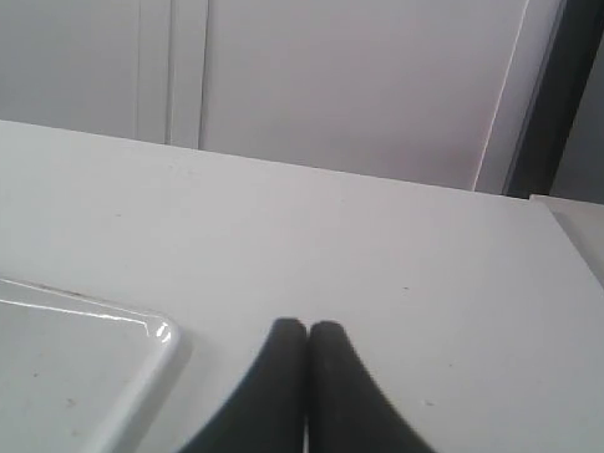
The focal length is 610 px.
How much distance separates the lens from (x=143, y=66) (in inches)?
39.78

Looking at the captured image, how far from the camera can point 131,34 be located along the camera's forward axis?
993 millimetres

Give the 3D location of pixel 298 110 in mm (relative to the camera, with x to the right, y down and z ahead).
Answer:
(-6, -189, 986)

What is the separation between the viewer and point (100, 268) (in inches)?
20.15

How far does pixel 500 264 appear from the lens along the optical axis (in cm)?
56.8

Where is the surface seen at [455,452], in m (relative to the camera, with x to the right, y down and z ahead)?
(0.088, 0.130, 0.360)

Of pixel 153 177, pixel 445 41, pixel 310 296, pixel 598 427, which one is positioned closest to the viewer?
pixel 598 427

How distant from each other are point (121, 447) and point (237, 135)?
2.401ft

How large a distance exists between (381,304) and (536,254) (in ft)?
0.637

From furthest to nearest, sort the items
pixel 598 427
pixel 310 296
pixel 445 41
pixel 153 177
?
pixel 445 41
pixel 153 177
pixel 310 296
pixel 598 427

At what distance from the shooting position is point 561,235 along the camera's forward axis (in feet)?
2.086

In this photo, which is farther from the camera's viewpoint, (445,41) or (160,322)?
(445,41)

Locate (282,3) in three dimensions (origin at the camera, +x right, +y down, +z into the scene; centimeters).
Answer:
(-3.0, -34.0, 92.3)

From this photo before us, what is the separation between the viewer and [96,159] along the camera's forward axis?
719 millimetres

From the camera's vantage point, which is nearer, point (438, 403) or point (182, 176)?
point (438, 403)

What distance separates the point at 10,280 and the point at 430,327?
324 mm

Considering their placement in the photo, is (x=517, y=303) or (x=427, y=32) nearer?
(x=517, y=303)

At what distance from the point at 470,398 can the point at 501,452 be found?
44 millimetres

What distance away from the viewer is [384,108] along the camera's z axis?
956mm

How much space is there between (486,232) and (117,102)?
688 mm

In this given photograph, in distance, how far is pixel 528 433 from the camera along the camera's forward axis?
37.8cm

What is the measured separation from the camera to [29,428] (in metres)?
0.353

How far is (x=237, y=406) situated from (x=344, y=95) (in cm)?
90.8
